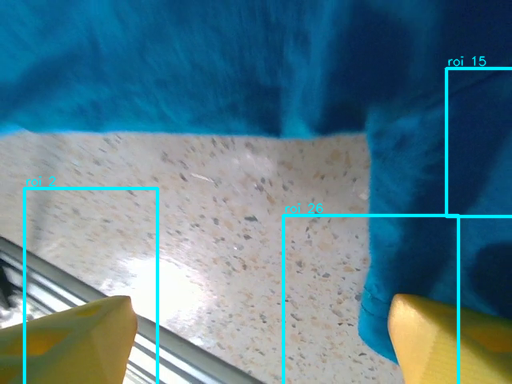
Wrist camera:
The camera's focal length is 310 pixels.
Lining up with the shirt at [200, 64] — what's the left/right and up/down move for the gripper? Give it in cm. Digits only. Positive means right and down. [-2.0, -6.6]
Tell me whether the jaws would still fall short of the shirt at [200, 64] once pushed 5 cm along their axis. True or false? false
